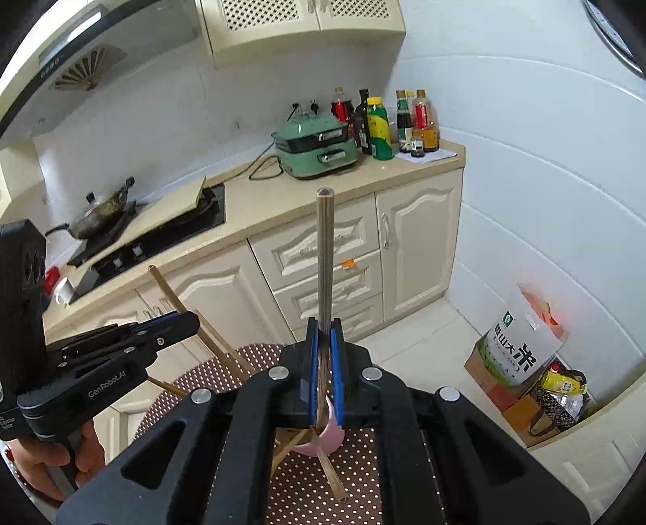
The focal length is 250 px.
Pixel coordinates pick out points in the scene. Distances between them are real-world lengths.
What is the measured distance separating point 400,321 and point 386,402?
4.007 feet

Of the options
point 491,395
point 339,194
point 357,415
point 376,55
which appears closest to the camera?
point 357,415

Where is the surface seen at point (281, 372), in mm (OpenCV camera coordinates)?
(-13, 36, 76)

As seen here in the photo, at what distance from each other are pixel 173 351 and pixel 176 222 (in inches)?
18.65

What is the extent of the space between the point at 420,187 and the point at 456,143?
26.2 centimetres

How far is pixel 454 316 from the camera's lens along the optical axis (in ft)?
3.76

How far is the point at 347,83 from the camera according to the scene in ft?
3.14

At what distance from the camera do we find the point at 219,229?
65.3 cm

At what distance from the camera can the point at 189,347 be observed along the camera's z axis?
0.79 metres

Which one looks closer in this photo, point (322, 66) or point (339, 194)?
point (339, 194)

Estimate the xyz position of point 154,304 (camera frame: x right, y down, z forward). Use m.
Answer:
(-0.525, 0.129, 0.645)

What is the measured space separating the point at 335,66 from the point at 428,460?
127.9 centimetres

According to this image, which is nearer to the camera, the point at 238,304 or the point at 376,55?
the point at 238,304

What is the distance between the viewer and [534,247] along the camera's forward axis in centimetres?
58.9

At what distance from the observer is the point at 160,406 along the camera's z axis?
1.128 feet

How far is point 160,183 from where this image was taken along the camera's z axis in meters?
0.93

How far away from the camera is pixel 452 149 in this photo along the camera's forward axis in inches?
30.62

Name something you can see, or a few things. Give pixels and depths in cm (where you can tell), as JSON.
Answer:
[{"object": "brown polka-dot table", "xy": [307, 485]}, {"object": "pink cup", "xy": [329, 438], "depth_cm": 23.0}, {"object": "rice bag", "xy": [525, 343], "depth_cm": 54.9}, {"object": "stove", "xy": [162, 234], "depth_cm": 71.7}, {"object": "wok", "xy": [101, 210]}]
